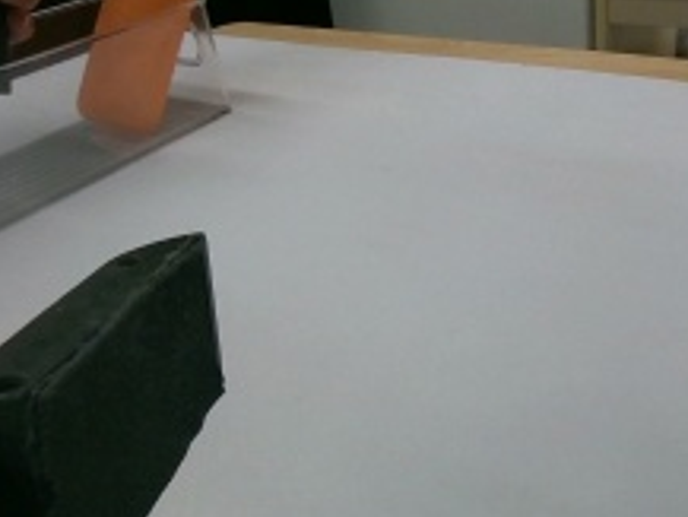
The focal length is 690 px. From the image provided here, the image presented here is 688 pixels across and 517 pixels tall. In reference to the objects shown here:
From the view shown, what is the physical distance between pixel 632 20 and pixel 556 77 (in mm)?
1167

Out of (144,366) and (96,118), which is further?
(96,118)

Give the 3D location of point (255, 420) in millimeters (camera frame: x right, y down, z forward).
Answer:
(-27, 51, 231)

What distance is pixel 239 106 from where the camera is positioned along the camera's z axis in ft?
1.550

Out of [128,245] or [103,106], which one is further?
[103,106]

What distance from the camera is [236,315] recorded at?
278 millimetres

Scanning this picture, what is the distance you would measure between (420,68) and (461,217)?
20.7 centimetres

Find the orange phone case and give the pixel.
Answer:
(141, 14)

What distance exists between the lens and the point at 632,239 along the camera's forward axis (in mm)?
267

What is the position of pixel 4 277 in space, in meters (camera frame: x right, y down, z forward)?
(-0.148, 0.008, 0.336)

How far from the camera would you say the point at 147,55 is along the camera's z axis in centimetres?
41.5

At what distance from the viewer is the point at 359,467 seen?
0.674 ft

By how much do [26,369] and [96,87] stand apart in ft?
1.182

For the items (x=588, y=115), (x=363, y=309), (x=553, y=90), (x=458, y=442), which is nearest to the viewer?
(x=458, y=442)

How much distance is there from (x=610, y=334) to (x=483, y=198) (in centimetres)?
10.8

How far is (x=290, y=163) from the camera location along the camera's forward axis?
15.08 inches

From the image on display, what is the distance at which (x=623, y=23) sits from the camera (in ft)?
4.639

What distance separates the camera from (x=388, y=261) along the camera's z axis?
0.943 ft
